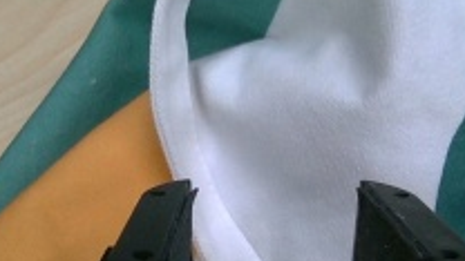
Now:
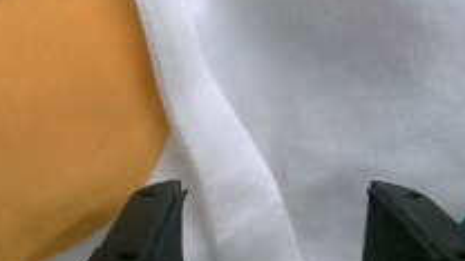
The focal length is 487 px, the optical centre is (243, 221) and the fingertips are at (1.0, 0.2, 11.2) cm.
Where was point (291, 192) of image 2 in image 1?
out of view
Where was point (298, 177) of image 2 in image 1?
out of view
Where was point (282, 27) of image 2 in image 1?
[275, 174]
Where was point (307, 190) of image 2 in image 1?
out of view
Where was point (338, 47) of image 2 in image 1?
[317, 190]
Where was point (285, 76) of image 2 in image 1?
[279, 208]
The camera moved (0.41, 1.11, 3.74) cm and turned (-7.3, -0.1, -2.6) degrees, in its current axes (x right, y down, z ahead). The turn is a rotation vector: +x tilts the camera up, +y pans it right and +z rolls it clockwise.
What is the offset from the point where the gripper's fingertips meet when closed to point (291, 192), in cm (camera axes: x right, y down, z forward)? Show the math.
In image 1: out of view, so can't triangulate
Depth ≈ 13.8 cm
Right of the camera = (x - centre x) * depth / focal length = (291 - 243) * 13.8 / 487 = 1.4 cm
Down from the camera = (y - centre y) * depth / focal length = (192 - 221) * 13.8 / 487 = -0.8 cm
Offset = (right, down, depth) - fingertips = (1.4, -0.8, 13.8) - (1.0, 0.2, 11.2) = (0.4, -1.0, 2.6) cm
Would the fingertips close on that exact spot? no
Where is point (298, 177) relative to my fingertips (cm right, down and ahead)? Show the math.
In image 1: out of view, so can't triangulate
Depth ≈ 13.7 cm
Right of the camera = (x - centre x) * depth / focal length = (298 - 243) * 13.7 / 487 = 1.5 cm
Down from the camera = (y - centre y) * depth / focal length = (177 - 221) * 13.7 / 487 = -1.2 cm
Offset = (right, down, depth) - fingertips = (1.5, -1.2, 13.7) - (1.0, 0.2, 11.2) = (0.5, -1.4, 2.5) cm
Would the fingertips close on that exact spot? no
